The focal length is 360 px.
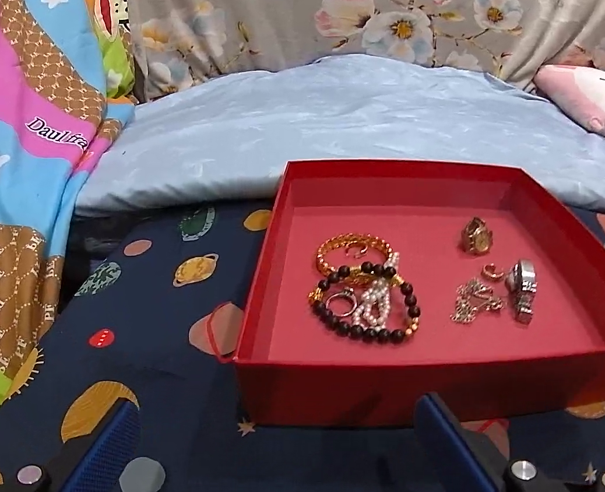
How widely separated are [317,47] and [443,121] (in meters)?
0.622

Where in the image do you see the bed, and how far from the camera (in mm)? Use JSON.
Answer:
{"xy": [169, 324], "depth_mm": 225}

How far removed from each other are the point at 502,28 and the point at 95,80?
1.109 meters

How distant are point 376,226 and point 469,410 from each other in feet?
0.639

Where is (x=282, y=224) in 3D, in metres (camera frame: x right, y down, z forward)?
(-0.015, -0.017, 0.274)

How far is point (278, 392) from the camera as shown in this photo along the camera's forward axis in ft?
0.455

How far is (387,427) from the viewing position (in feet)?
0.503

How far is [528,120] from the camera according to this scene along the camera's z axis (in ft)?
2.133

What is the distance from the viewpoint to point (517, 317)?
20.5cm

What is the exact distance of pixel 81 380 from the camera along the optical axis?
0.183m

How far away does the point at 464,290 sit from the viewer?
9.14 inches

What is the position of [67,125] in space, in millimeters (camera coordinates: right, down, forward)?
(-357, -203, 449)

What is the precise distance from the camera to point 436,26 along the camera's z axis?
2.918ft

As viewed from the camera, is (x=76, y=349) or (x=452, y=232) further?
(x=452, y=232)

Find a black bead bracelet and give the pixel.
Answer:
(368, 318)

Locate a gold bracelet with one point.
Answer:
[354,250]

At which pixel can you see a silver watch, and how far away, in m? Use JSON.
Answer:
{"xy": [523, 290], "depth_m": 0.206}

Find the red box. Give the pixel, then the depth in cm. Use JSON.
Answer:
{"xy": [390, 383], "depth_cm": 13.2}

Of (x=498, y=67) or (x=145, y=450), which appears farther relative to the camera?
(x=498, y=67)

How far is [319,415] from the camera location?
148mm

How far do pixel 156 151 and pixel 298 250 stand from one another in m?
0.278

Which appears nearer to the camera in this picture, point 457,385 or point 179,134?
point 457,385

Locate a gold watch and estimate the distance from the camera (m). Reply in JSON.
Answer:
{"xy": [475, 236], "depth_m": 0.269}
